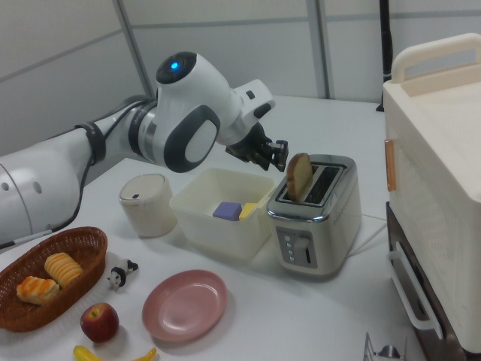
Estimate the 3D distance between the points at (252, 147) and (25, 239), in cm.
42.0
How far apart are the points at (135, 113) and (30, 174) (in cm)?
23.5
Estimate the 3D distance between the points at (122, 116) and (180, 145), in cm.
12.8
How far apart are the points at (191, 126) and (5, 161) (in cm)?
25.6
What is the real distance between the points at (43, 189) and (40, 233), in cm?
5.7
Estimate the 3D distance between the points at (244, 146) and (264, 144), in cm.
4.8
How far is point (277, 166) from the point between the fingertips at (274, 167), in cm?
3.9
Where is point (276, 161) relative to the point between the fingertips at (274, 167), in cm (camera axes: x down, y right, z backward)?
-1.0, -0.1, 5.8
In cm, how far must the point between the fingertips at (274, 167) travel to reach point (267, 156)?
6.9
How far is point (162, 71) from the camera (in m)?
0.689
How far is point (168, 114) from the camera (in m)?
0.681
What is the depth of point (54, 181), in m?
0.549
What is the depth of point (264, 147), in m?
0.854
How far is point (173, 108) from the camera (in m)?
0.679
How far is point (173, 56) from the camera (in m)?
0.701
